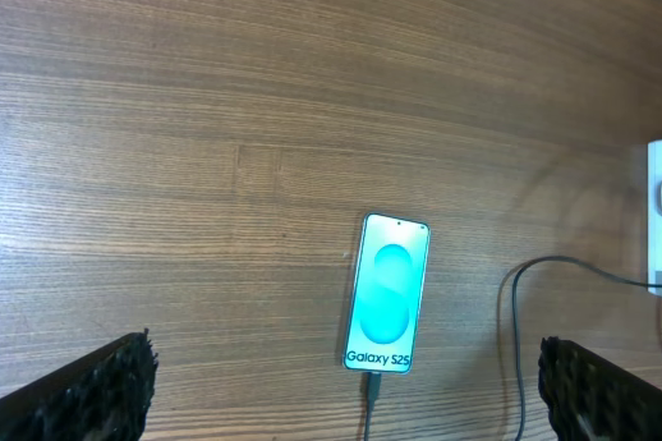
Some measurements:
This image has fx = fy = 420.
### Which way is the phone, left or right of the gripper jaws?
right

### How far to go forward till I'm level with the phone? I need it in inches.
10.1

